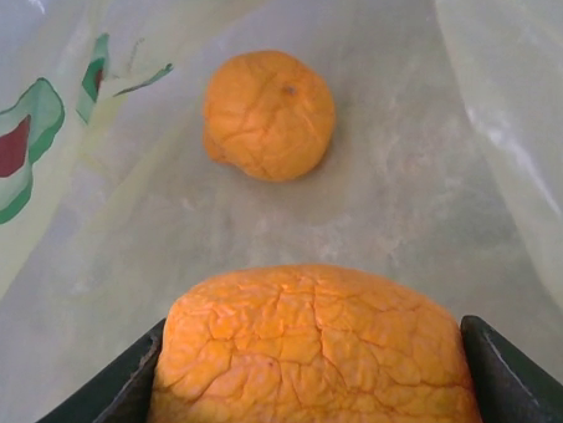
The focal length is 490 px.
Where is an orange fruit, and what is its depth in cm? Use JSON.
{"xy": [291, 363], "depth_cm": 7.1}
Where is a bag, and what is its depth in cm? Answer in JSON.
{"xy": [87, 245], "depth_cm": 31.5}
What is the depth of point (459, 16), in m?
0.28
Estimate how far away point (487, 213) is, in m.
0.21
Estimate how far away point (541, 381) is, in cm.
6.7
